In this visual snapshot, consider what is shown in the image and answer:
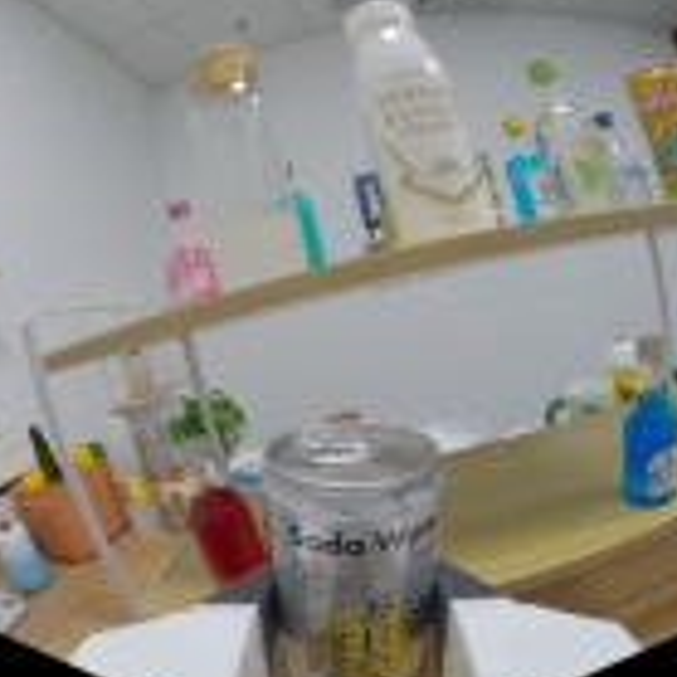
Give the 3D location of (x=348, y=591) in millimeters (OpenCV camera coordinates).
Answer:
(2, 64, 95)

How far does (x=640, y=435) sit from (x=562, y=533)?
0.234 ft

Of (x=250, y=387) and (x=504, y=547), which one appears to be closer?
(x=504, y=547)

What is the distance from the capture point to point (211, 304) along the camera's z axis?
177 millimetres

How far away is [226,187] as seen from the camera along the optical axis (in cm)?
19.5

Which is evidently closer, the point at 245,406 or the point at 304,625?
the point at 304,625

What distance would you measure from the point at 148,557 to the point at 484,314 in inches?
70.09

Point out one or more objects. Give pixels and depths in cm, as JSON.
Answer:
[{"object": "orange pot", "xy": [60, 508], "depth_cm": 54.7}, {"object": "blue bottle", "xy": [650, 450], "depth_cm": 18.2}, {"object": "cream bottle", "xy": [416, 124], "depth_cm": 17.7}, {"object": "worktop", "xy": [601, 518], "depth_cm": 19.7}, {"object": "wooden shelf", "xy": [528, 245], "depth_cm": 16.3}]

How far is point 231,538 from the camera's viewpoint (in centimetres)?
21.6

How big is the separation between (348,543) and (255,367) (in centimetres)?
205.1

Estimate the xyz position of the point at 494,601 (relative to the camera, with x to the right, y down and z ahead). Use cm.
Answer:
(4.1, 6.9, 9.1)

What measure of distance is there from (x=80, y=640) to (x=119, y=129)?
6.529 feet

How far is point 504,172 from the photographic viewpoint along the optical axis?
187.8 centimetres

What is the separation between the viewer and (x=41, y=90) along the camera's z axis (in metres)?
1.032

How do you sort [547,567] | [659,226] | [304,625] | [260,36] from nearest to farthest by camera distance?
[304,625]
[659,226]
[547,567]
[260,36]

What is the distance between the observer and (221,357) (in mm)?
2112

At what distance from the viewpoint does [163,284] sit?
186.4 cm

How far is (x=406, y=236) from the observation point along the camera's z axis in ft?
0.632
